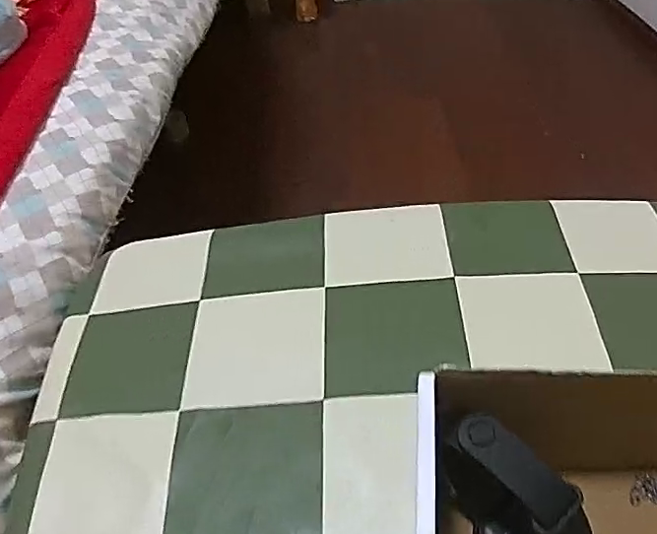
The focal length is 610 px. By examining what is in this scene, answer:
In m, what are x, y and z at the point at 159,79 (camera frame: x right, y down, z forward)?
(-0.206, -0.243, 0.713)

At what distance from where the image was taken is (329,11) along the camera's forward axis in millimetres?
2047

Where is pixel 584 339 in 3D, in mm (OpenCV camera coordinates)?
(138, 34, 304)

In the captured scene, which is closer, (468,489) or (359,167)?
(468,489)

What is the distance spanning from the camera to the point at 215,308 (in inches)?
13.91

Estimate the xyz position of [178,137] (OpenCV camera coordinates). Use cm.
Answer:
(-35.9, -33.0, 143.4)

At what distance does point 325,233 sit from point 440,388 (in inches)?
7.47

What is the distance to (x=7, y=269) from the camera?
16.00 inches

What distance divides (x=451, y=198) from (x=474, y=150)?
188 mm

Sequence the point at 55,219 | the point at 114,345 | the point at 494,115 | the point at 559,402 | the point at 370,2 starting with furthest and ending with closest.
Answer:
the point at 370,2
the point at 494,115
the point at 55,219
the point at 114,345
the point at 559,402

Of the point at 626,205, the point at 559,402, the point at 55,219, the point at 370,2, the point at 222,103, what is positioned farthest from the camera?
the point at 370,2

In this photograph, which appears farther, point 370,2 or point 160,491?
point 370,2

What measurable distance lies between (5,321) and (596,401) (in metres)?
0.368

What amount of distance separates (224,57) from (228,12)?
1.426ft

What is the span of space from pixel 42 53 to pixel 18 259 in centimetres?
38.4

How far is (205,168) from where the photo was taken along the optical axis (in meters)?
1.330

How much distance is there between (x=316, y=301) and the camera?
0.346 metres

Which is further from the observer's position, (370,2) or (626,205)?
(370,2)

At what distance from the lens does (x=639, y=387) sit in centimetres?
20.7

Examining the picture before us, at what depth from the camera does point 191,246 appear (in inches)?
15.74

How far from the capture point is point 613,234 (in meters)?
0.364

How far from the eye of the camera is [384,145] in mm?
1302

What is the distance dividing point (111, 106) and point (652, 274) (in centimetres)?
53.9
